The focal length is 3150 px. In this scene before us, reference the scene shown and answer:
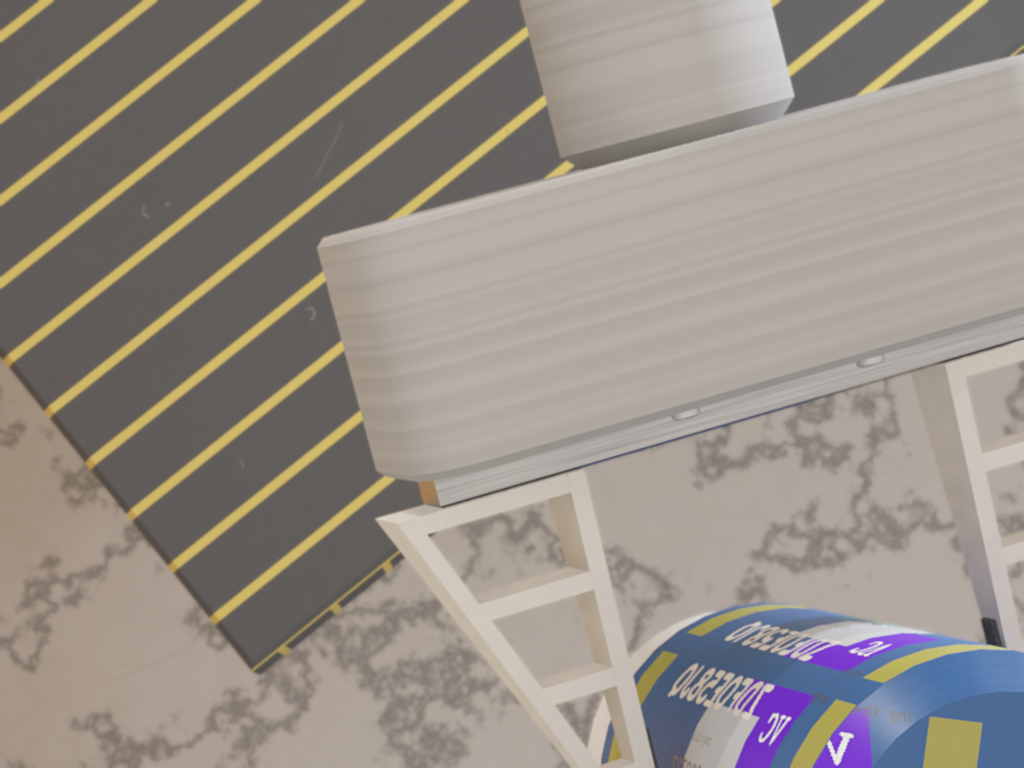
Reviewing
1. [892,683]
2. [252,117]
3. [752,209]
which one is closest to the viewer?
[892,683]

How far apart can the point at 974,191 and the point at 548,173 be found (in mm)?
336

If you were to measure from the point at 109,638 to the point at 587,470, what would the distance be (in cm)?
26.4

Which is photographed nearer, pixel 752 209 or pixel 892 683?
pixel 892 683

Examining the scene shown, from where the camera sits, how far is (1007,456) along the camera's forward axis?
1.808 feet

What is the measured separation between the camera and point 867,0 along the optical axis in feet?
2.836

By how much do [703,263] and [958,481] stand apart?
0.070 metres

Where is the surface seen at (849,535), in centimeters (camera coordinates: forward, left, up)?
(164.0, -17.6, -7.9)

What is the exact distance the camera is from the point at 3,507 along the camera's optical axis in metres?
1.644

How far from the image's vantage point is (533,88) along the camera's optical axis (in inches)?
33.93

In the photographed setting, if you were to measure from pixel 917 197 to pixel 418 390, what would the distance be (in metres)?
0.091

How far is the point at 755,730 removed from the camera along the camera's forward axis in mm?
517

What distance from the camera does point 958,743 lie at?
48.6cm

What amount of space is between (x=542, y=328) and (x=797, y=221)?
47mm

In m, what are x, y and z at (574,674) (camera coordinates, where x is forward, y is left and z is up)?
(0.538, -0.011, -0.050)

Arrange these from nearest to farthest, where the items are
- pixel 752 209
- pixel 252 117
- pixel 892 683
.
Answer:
pixel 892 683 → pixel 752 209 → pixel 252 117

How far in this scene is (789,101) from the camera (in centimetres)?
53.7

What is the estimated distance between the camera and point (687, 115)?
52.2 cm

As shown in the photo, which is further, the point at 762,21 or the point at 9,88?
the point at 9,88

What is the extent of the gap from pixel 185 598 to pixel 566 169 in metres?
0.818

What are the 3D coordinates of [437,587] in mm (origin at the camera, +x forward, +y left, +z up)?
(531, 13, -34)

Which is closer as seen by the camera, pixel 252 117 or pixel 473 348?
pixel 473 348

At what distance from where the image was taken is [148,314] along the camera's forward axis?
0.854 metres
